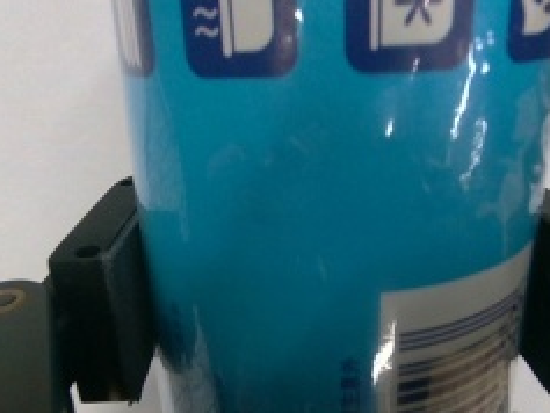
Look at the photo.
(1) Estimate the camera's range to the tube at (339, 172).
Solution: Somewhere near 60 mm.
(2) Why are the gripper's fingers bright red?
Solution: They aren't red; the gripper's fingers are black or very dark.
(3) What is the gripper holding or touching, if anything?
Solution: A shiny blue cylindrical container
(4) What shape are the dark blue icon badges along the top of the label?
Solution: They look like squares with rounded corners.
